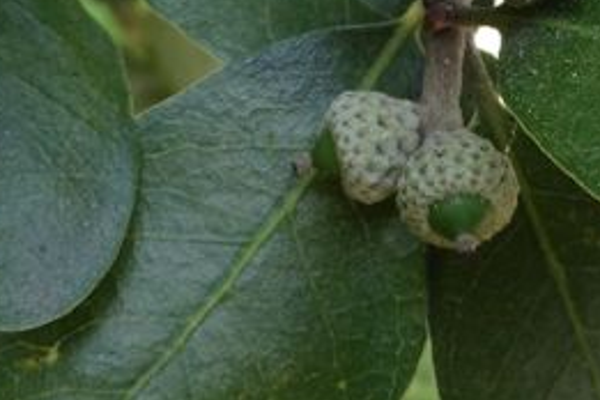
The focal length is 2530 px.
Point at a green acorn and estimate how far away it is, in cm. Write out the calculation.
Location: (458, 191)
Endpoints: (414, 233), (500, 152)
Span in the image = √((500 − 414)² + (233 − 152)²) = 118 px
Real span ≈ 1.2 cm
Distance = focal length × real span / span in the image = 2530 × 1.2 / 118 = 25.7 cm
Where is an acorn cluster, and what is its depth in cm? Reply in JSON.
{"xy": [391, 127], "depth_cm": 26.2}
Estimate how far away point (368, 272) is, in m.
0.27
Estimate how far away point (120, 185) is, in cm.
26.1
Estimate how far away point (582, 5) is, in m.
0.26
